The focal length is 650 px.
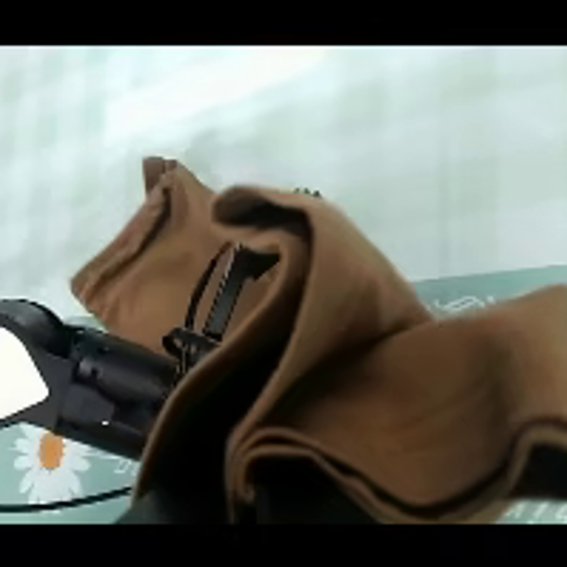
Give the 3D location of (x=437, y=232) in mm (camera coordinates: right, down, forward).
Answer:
(102, -34, 446)

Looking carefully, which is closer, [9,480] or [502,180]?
[502,180]

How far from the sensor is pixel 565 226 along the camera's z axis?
0.404 meters

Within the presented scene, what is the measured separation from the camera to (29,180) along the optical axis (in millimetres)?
720

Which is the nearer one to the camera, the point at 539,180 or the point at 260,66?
the point at 539,180

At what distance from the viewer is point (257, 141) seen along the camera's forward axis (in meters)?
0.548

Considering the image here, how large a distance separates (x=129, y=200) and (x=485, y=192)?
33.5 cm

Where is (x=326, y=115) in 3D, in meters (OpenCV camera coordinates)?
(0.032, -0.129, 0.515)

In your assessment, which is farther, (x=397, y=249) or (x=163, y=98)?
(x=163, y=98)

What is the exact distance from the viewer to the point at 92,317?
2.019ft

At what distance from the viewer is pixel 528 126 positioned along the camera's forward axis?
0.429 metres

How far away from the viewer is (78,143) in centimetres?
68.5

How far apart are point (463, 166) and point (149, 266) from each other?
279 mm

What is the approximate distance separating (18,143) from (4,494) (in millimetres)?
393

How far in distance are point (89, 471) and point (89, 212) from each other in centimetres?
25.5

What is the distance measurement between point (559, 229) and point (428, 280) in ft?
0.272

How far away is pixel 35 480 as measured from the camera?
0.611 metres

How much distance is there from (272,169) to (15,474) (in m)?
0.394

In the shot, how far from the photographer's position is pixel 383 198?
473 mm

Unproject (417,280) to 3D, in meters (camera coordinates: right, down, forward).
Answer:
(0.089, -0.002, 0.446)

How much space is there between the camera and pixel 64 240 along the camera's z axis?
665mm
